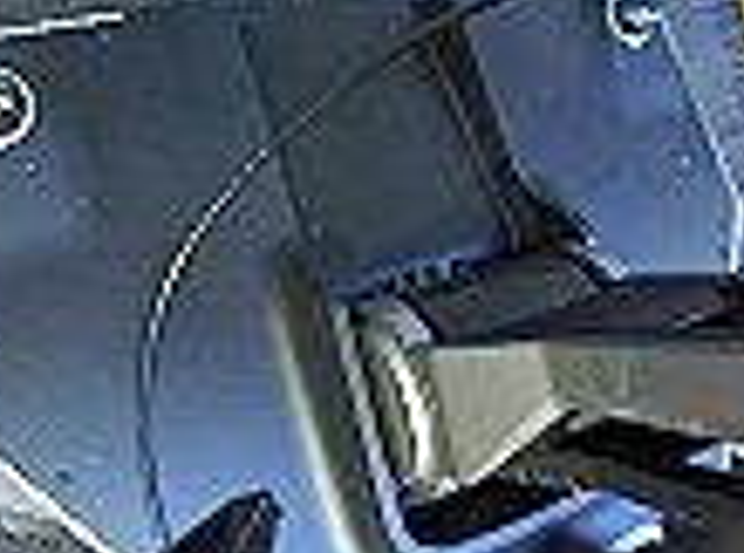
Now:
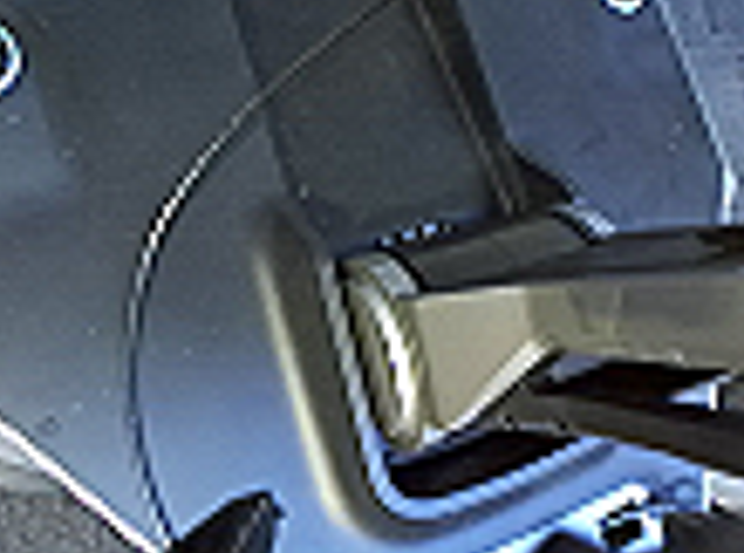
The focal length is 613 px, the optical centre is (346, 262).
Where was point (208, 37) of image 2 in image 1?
[221, 80]
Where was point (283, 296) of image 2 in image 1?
[296, 344]
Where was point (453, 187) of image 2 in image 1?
[466, 226]
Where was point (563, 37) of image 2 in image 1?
[572, 74]
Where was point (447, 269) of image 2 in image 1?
[461, 316]
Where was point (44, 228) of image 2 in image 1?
[59, 276]
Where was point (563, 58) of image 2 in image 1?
[572, 94]
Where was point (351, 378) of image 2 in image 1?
[365, 420]
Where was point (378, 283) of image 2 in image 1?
[392, 330]
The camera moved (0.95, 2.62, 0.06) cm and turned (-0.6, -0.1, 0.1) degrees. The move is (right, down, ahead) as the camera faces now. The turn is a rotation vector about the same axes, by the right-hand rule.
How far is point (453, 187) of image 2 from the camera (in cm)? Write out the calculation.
In image 1: (466, 226)
Lens distortion: small
With the camera's turn undone = (466, 226) rotated by (0.6, 0.1, -0.1) degrees = (467, 219)
Shift in y = 219 − 187 = 32 px
Pixels from centre = 219 − 262 = -43 px
Depth = (focal length × move down − pixels from centre × move ahead) / shift = (613 × 2.62 − (-43) × 0.06) / 32 = (1606.06 − (-2.58)) / 32 = 1608.64 / 32 = 50.3 cm
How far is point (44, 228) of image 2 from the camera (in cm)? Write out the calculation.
In image 1: (59, 276)
Lens distortion: small
With the camera's turn undone = (59, 276) rotated by (0.6, 0.1, -0.1) degrees = (60, 270)
Shift in y = 270 − 228 = 42 px
Pixels from centre = 270 − 262 = 8 px
Depth = (focal length × move down − pixels from centre × move ahead) / shift = (613 × 2.62 − 8 × 0.06) / 42 = (1606.06 − 0.48) / 42 = 1605.58 / 42 = 38.2 cm
